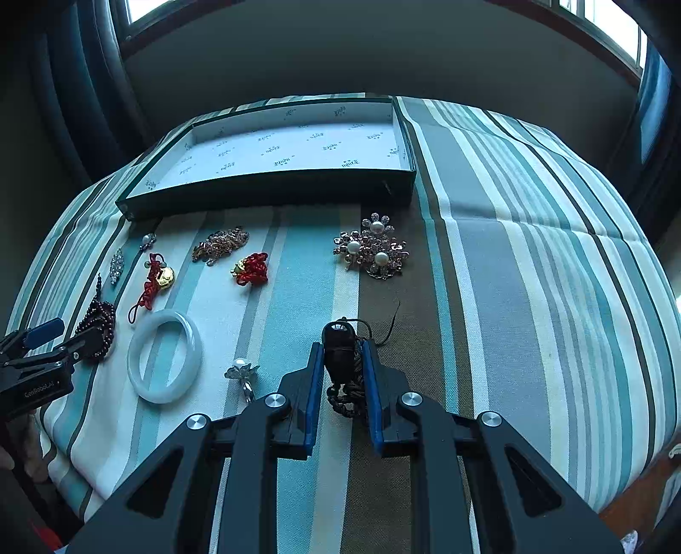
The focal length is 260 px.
Q: distance camera point [172, 235]
A: 358 mm
B: 212 mm
A: B
Q: distance camera point [206, 364]
A: 70 mm
B: 100 mm
C: 143 mm
A: C
Q: distance camera point [215, 163]
A: 559 mm
B: 279 mm
A: B
Q: distance camera point [380, 178]
A: 186 mm
B: 370 mm
C: 94 mm
D: 734 mm
A: A
Q: distance camera point [253, 310]
A: 163 mm
B: 83 mm
A: A
Q: distance camera point [338, 256]
A: 108 mm
B: 183 mm
A: B
